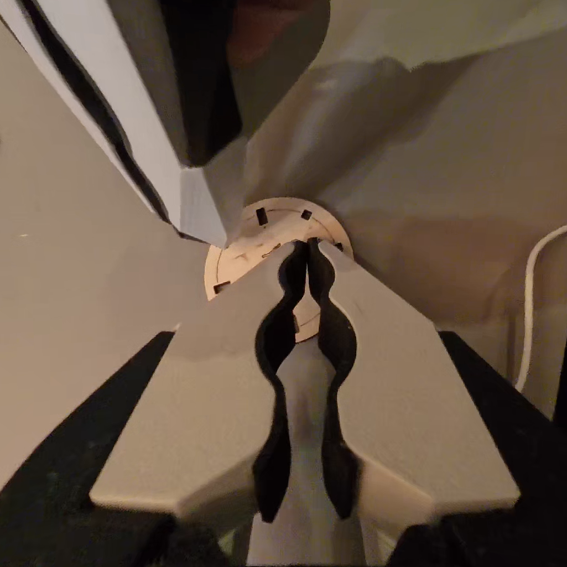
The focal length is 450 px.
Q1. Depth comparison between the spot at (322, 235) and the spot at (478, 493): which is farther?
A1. the spot at (322, 235)

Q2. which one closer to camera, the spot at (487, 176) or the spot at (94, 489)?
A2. the spot at (94, 489)

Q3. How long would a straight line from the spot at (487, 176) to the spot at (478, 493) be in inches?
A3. approx. 4.5 in

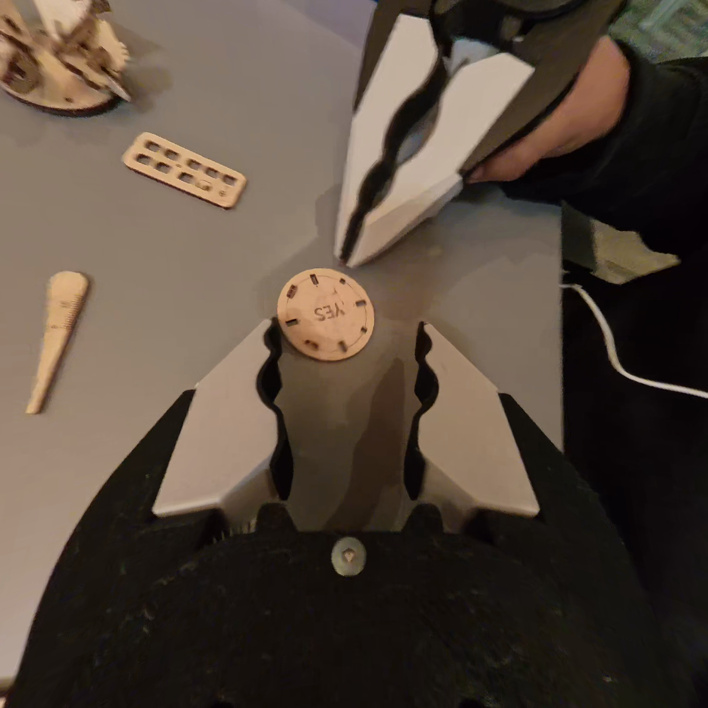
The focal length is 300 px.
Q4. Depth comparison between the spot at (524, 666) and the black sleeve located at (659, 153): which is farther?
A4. the black sleeve located at (659, 153)

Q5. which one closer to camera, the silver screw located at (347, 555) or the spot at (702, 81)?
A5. the silver screw located at (347, 555)

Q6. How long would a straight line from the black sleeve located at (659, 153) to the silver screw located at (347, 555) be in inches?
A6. approx. 11.6 in

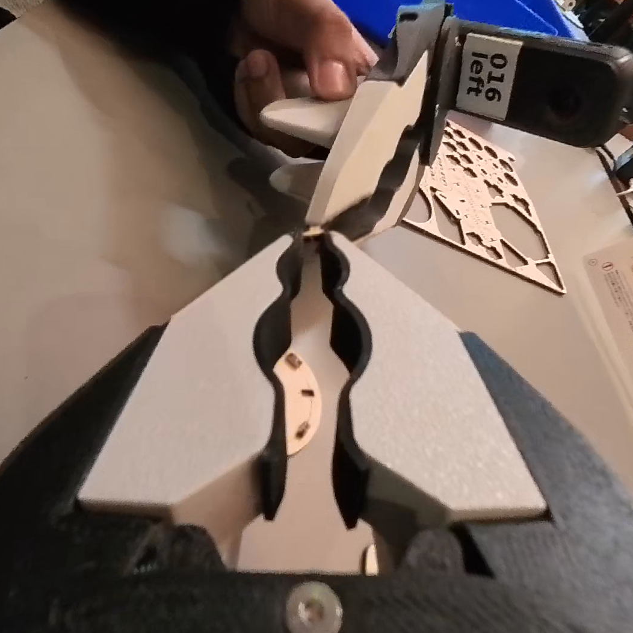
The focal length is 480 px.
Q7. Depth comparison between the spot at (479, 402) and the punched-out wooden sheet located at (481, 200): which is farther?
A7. the punched-out wooden sheet located at (481, 200)

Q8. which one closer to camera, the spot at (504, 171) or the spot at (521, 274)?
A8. the spot at (521, 274)

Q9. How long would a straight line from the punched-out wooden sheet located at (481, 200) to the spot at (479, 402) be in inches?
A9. approx. 13.7 in

